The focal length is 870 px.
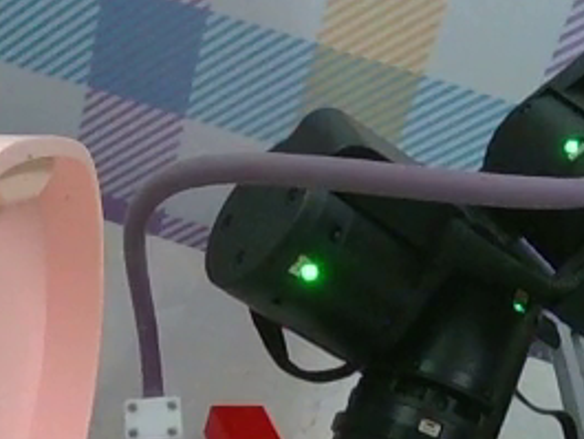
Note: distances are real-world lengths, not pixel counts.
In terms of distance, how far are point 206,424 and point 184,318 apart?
134 mm

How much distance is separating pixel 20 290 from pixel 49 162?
0.01 metres

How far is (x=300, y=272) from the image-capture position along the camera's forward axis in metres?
0.27

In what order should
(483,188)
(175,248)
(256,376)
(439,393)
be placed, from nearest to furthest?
(483,188), (439,393), (256,376), (175,248)

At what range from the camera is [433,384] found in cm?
30.0

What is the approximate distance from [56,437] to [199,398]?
16.42 inches

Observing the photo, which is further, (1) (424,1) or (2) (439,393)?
(1) (424,1)

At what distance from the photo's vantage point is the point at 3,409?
0.09 meters

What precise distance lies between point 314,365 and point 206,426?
0.13 meters

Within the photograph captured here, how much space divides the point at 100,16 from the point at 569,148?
0.52 metres

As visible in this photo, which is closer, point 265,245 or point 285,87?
point 265,245

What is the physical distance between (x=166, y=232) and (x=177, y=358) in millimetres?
254

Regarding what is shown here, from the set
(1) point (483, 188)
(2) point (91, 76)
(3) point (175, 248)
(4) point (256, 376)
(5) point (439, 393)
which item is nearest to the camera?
(1) point (483, 188)

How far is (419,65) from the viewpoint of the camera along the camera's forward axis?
2.301ft

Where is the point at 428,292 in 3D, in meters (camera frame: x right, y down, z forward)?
(0.046, 0.025, 0.293)

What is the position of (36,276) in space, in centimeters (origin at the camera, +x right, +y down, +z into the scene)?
(-2.7, 0.6, 9.1)

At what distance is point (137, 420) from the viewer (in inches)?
11.35

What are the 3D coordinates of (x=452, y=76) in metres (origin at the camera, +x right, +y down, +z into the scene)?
(0.124, -0.109, 0.701)

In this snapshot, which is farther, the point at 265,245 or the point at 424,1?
the point at 424,1

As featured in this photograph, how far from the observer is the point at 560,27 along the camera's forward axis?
2.227ft

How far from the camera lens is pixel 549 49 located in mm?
685

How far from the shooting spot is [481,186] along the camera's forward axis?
265mm

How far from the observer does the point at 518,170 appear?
30.9cm
